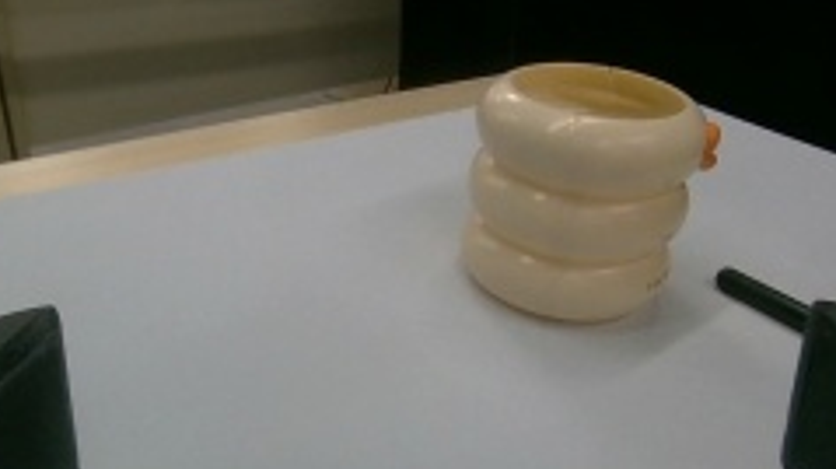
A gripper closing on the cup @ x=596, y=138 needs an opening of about 98 mm.
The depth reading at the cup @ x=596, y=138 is 309 mm.
